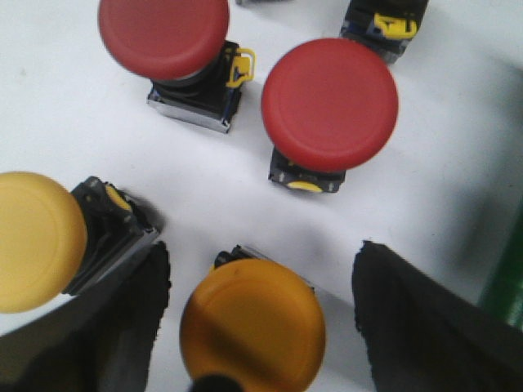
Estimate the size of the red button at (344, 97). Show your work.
Actual size ≈ 3.7 cm
Endpoints: (269, 135), (389, 75)
Size in the image = √((389 - 269)² + (135 - 75)²) = 134 px
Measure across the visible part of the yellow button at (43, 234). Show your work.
Actual size ≈ 3.4 cm
Endpoints: (43, 176), (43, 303)
Size in the image = 303 - 176 = 127 px
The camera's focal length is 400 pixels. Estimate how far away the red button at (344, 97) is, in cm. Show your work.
Depth = focal length × actual size / size in the image = 400 × 3.7 / 134 = 11.0 cm
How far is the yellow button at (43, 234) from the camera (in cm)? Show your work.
Depth = focal length × actual size / size in the image = 400 × 3.4 / 127 = 10.7 cm
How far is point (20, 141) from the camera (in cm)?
18.8
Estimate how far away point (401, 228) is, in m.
0.180
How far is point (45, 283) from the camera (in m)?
0.106
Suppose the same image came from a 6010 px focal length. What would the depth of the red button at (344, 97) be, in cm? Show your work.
Depth = focal length × actual size / size in the image = 6010 × 3.7 / 134 = 165.9 cm
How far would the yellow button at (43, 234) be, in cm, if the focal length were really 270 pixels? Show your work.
Depth = focal length × actual size / size in the image = 270 × 3.4 / 127 = 7.2 cm
